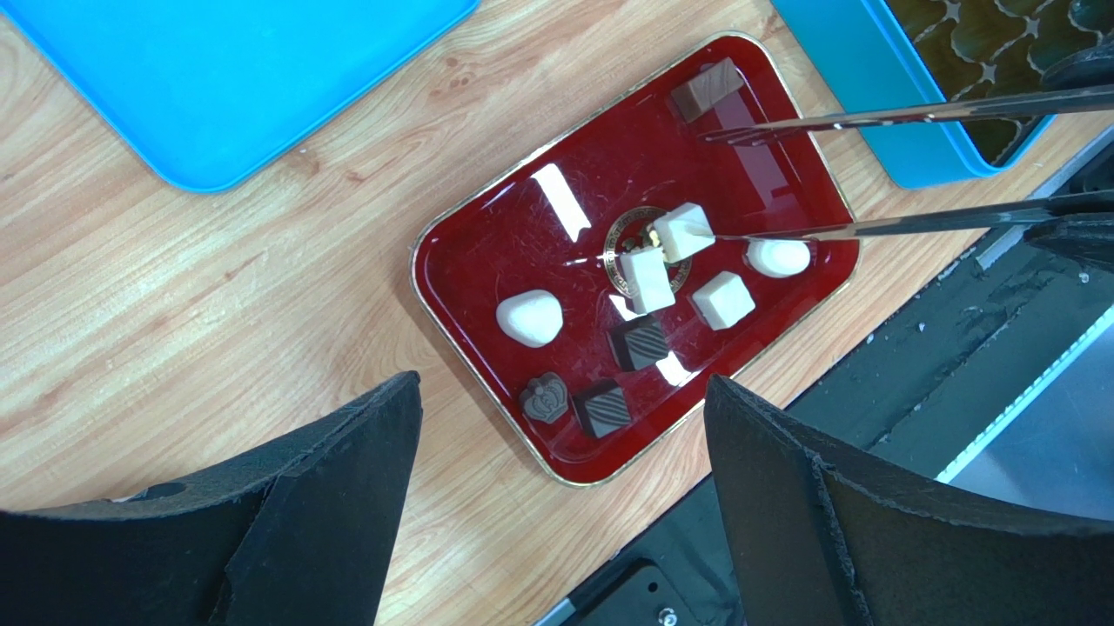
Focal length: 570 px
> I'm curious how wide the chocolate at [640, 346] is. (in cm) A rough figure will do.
3
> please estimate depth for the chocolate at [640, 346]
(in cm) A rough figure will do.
31
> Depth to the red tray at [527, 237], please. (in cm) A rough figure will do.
31
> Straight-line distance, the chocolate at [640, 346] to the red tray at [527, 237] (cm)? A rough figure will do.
9
